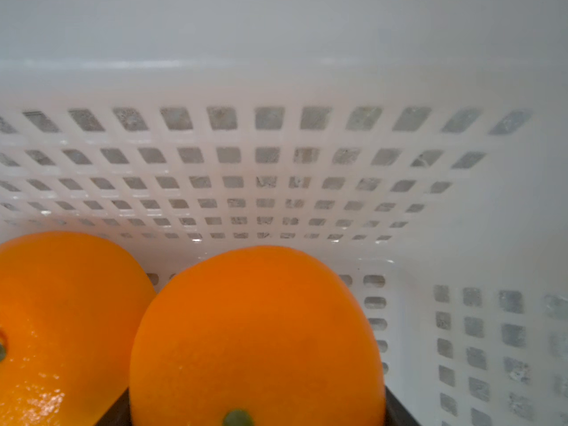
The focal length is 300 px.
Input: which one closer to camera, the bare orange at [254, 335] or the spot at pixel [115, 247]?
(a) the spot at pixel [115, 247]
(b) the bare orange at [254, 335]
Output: b
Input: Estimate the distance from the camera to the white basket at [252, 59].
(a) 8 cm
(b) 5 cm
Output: b
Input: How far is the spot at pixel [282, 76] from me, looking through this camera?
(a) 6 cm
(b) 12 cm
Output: a
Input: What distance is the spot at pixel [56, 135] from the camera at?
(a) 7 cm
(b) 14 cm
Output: a
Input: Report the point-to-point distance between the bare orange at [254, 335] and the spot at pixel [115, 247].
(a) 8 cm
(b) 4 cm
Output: a
